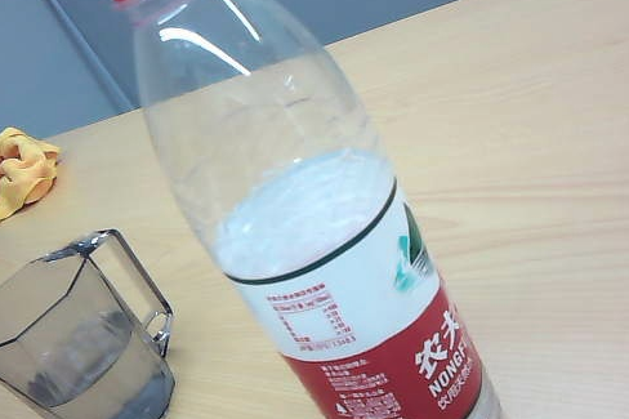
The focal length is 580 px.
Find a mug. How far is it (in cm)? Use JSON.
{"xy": [76, 347], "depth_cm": 30.0}
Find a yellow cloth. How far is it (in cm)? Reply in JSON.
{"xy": [14, 175], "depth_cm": 83.5}
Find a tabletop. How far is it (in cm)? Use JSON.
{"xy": [552, 161], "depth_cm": 34.7}
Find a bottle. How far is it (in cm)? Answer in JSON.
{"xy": [320, 240], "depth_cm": 16.0}
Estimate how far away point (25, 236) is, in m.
0.743
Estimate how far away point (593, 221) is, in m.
0.297
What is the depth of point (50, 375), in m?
0.298
